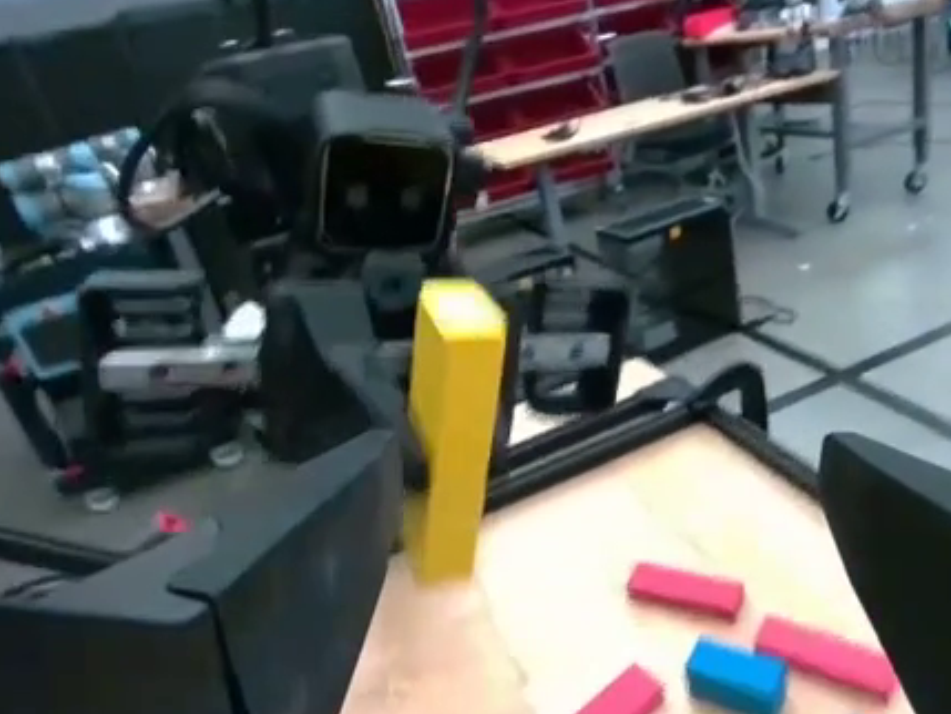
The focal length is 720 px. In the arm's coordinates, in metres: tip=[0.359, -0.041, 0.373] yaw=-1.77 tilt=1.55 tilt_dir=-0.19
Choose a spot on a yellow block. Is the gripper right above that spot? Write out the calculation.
Yellow block: pixel (455, 422)
Where the gripper would land: below the picture
Offset right in the picture: about -0.037 m
Offset up in the picture: about 0.053 m
Picture right, in the arm's axes = (cos(yaw), sin(yaw)) = (cos(-1.77), sin(-1.77)) = (-0.198, -0.980)
Picture up, in the arm's axes = (-sin(yaw), cos(yaw)) = (0.980, -0.198)
Move = offset right * picture right + offset up * picture up = -0.037 * (-0.198, -0.980) + 0.053 * (0.980, -0.198) = (0.059, 0.026) m
New position = tip + move = (0.359, -0.041) + (0.059, 0.026) = (0.418, -0.015) m
Distance to move = sqrt(0.059^2 + 0.026^2) = 0.064 m
Lined up (within 0.02 m)? 0.064 >= 0.02, so no
